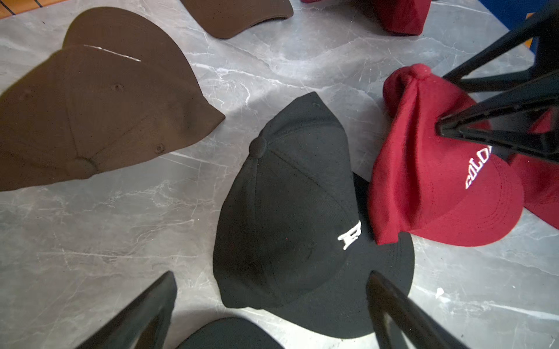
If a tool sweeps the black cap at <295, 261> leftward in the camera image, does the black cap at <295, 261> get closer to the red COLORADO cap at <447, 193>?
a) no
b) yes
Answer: a) no
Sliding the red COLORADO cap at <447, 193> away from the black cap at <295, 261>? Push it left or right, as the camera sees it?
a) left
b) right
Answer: b) right
